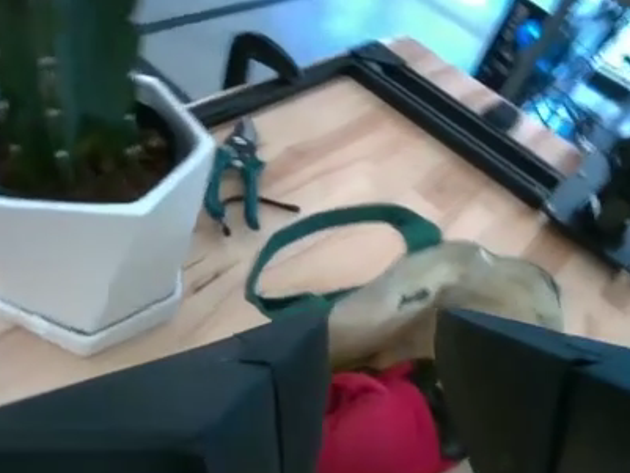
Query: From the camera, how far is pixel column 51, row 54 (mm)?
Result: approximately 221 mm
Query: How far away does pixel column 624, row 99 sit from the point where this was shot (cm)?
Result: approximately 246.6 cm
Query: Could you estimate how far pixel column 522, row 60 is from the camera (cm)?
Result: approximately 178.8 cm
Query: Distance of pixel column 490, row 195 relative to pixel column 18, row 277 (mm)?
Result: approximately 475 mm
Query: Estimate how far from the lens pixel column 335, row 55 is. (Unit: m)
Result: approximately 0.664 m
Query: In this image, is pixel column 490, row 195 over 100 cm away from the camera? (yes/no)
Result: no
